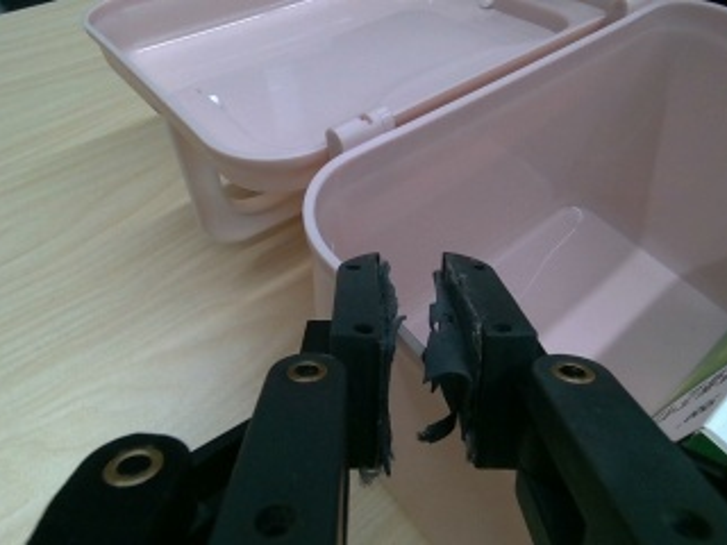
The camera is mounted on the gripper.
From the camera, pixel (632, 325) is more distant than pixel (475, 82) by 0.083 m.
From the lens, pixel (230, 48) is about 0.235 m away.
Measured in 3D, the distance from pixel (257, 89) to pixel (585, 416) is 0.193 m.
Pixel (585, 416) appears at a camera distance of 0.062 m.
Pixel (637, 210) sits 0.280 m from the camera.
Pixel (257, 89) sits 0.212 m from the camera.
